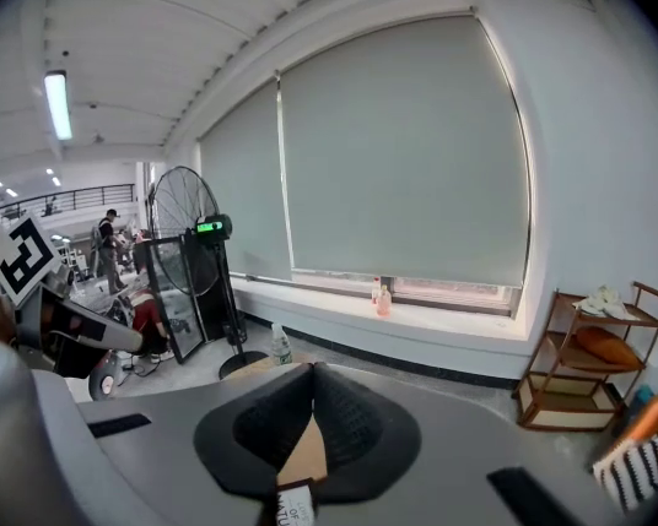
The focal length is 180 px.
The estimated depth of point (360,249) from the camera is 1.56m.
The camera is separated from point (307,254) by 1.85m.
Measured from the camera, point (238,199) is 2.25m away.
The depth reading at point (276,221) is 1.99m.
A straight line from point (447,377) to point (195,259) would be 2.44m long.
